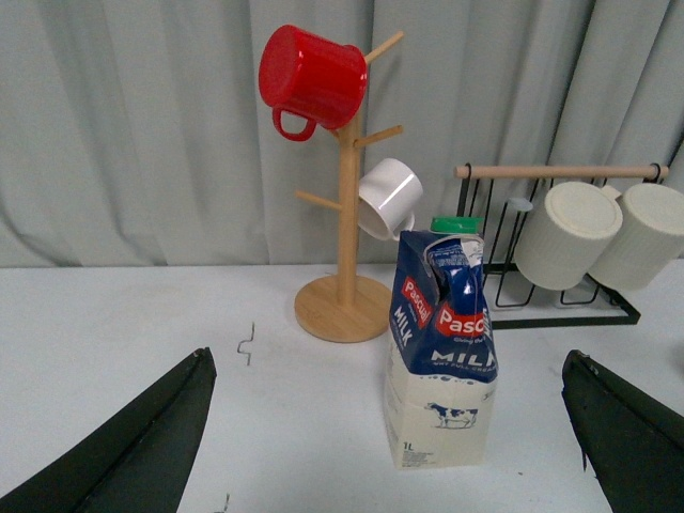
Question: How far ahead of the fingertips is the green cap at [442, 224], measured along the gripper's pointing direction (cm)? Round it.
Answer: 18 centimeters

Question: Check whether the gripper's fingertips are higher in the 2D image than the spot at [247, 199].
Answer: no

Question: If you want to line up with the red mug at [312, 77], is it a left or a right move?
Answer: left

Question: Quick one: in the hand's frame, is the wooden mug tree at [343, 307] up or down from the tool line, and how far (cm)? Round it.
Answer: down 23 centimeters

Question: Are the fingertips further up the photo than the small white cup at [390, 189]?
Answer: no

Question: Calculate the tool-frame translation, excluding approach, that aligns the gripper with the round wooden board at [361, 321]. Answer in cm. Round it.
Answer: right 1 centimeter and down 23 centimeters

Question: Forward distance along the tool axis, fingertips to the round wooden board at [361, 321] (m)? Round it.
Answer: 0.31 meters

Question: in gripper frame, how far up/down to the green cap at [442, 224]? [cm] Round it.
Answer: down 5 centimeters

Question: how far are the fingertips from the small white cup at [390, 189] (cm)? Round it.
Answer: 37 centimeters

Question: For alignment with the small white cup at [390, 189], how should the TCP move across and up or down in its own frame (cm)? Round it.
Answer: right 4 centimeters, then down 9 centimeters

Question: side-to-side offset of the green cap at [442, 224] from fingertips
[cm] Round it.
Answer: right 6 centimeters

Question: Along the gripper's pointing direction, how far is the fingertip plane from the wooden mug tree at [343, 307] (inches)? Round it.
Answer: 13 inches

